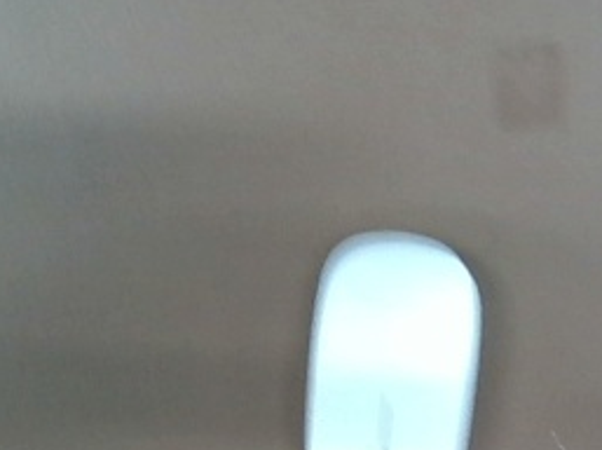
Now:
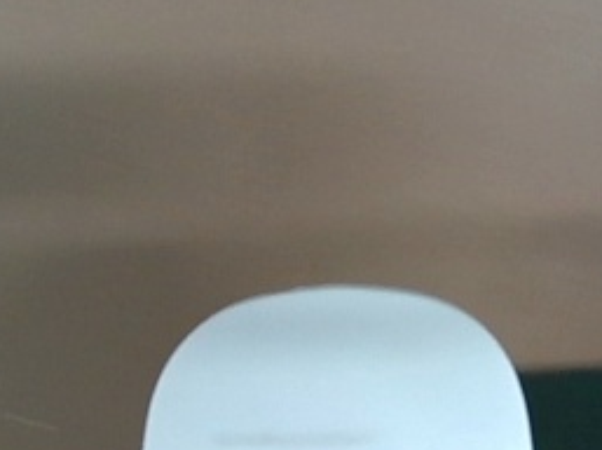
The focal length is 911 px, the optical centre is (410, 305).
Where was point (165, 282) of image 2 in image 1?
out of view
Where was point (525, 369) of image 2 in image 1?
out of view
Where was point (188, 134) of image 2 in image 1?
out of view
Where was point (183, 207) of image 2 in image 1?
out of view
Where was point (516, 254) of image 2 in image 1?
out of view
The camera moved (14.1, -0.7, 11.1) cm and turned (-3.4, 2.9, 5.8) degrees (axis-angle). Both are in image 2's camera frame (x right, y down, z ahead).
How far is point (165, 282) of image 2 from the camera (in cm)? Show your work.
In image 1: out of view, so can't triangulate
Depth ~ 24.0 cm
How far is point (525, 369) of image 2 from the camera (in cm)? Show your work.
In image 1: out of view, so can't triangulate
Depth ~ 25.1 cm
